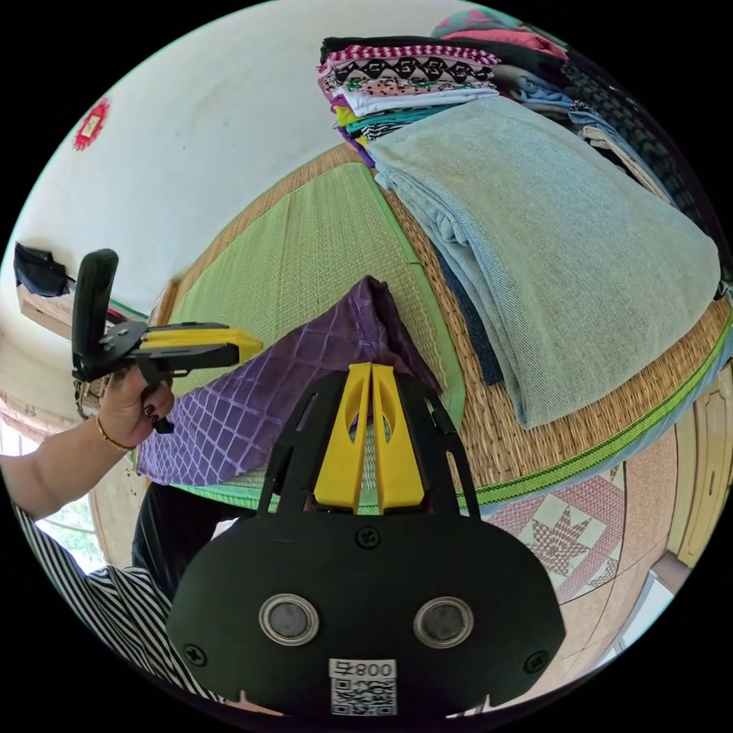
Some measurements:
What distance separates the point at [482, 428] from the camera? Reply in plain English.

That's 0.205 m.

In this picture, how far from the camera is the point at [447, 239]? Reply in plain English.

Somewhere near 0.202 m.

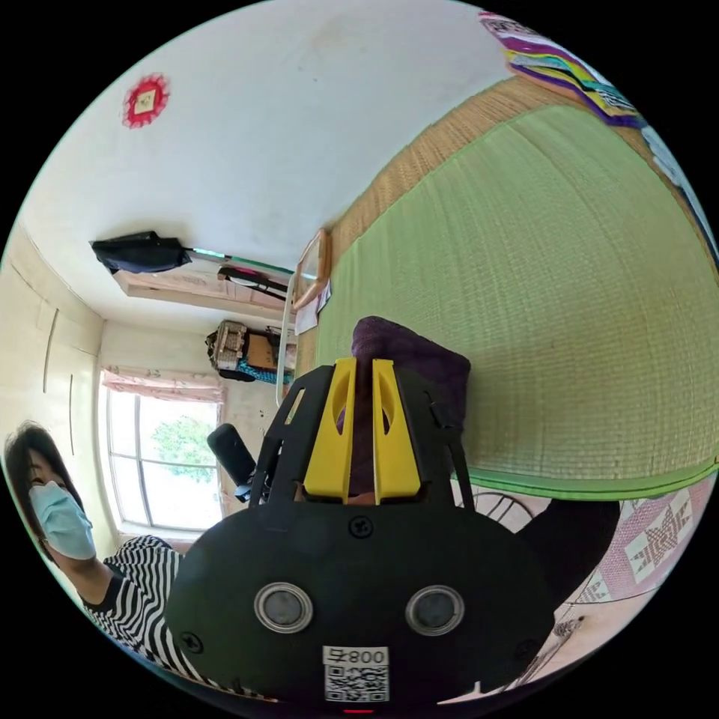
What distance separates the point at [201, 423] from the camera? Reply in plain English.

That's 3.095 m.

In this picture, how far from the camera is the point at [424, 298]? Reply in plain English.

Somewhere near 0.561 m.

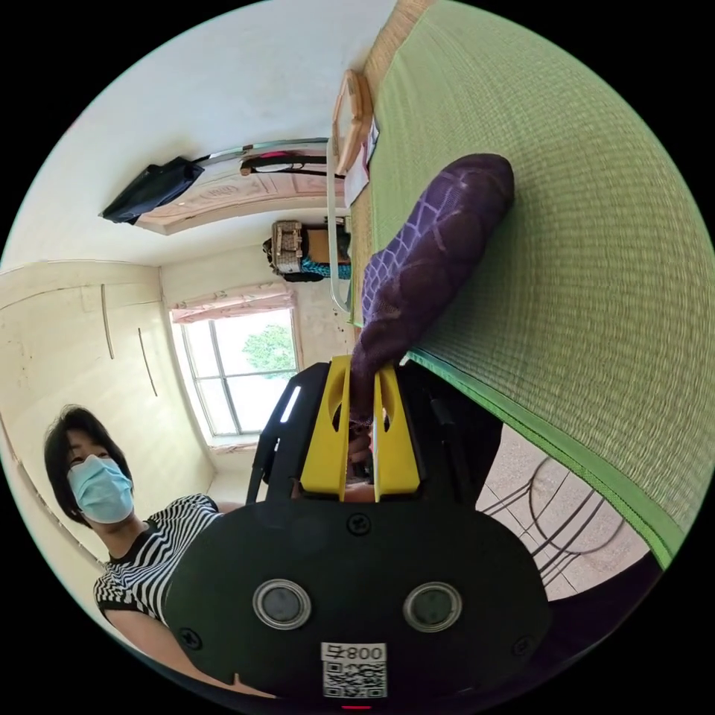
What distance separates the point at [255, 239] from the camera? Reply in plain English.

That's 2.757 m.

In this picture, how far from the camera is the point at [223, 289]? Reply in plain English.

Somewhere near 3.127 m.

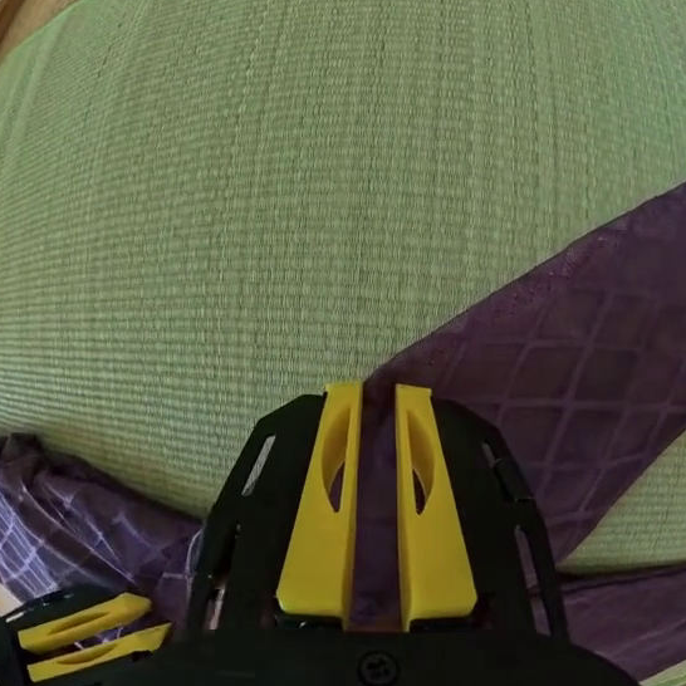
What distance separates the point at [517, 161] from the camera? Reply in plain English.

That's 0.182 m.

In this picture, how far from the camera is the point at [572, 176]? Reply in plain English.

Somewhere near 0.176 m.

